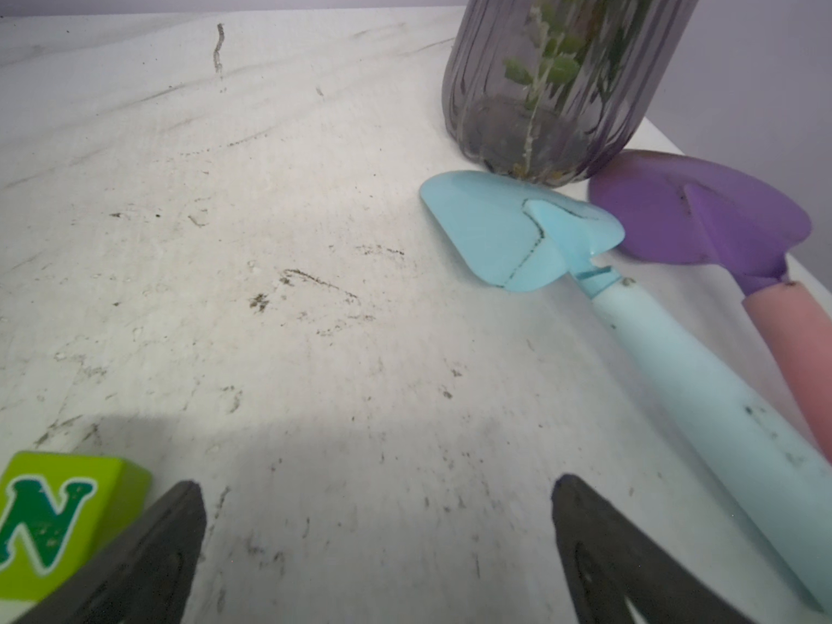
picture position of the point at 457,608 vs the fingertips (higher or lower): lower
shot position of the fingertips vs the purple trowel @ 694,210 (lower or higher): lower
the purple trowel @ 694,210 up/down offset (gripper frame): up: 45 mm
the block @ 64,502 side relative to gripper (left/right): left
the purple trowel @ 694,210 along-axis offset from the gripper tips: 95 mm
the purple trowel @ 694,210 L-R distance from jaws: right: 138 mm
